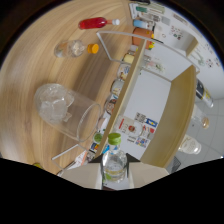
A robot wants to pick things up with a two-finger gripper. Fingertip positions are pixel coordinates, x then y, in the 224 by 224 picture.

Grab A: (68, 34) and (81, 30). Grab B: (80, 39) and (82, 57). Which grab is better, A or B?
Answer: B

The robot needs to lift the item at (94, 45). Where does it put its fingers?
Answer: [[80, 58], [83, 38]]

